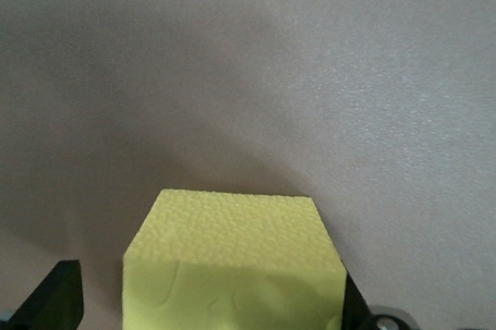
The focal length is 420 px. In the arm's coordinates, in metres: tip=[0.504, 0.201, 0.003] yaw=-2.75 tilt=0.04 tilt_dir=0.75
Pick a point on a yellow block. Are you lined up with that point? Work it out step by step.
Yellow block: at (232, 280)
Spot straight below the gripper: (201, 266)
Offset right in the image ≈ 0.013 m
Offset up in the image ≈ 0.023 m (as if seen from straight overhead; perspective puts the point's pixel below the landing spot)
Image right, in the arm's axes = (cos(yaw), sin(yaw)) = (cos(-2.75), sin(-2.75)) = (-0.924, -0.382)
Image up, in the arm's axes = (-sin(yaw), cos(yaw)) = (0.382, -0.924)
Move = offset right × image right + offset up × image up = 0.013 × (-0.924, -0.382) + 0.023 × (0.382, -0.924) = (-0.003, -0.026) m
New position = tip + move = (0.504, 0.201) + (-0.003, -0.026) = (0.501, 0.175) m
Distance to move = √((-0.003)² + (-0.026)²) = 0.026 m
Lined up (within 0.02 m)? 0.026 ≥ 0.02, so no
